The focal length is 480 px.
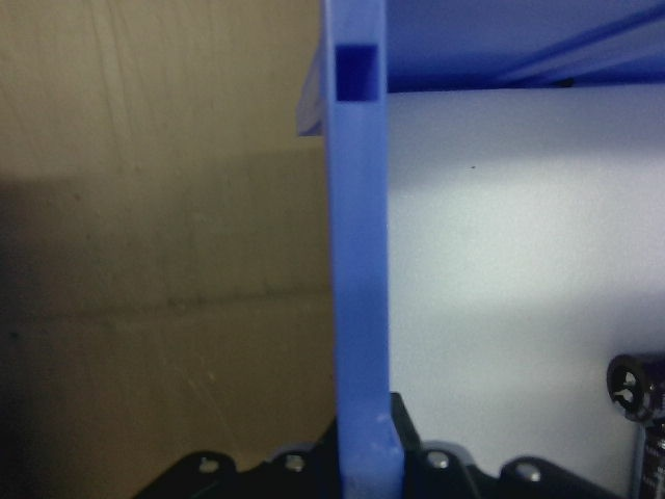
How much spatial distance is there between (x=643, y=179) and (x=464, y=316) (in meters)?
0.109

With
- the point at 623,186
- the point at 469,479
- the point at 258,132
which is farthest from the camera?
the point at 258,132

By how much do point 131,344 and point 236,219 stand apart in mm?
107

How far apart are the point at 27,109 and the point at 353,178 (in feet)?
0.883

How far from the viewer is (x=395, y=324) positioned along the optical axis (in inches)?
9.37

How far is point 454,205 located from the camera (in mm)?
228

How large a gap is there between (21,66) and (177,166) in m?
0.101

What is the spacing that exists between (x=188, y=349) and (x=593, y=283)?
239mm

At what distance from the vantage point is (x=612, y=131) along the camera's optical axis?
22.7cm

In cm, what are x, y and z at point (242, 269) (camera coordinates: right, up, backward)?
(-5.9, -1.3, -30.2)

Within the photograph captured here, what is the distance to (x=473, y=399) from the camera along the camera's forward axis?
9.87 inches

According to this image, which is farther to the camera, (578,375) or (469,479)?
(578,375)

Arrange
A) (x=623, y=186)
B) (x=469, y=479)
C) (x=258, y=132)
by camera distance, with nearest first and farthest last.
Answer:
(x=469, y=479), (x=623, y=186), (x=258, y=132)

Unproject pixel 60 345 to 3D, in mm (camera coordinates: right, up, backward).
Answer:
(-177, -62, -308)

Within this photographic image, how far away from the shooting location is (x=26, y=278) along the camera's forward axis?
0.974 ft

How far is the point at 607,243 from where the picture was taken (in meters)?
0.237

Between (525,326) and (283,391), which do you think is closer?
(525,326)

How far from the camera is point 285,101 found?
28.2 cm

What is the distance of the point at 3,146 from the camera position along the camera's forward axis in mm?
279

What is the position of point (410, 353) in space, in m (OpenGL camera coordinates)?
(0.038, -0.053, -0.243)

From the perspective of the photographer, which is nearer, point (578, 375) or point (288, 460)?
point (288, 460)

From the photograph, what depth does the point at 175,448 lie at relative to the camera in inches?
12.80

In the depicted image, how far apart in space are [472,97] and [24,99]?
24.8cm
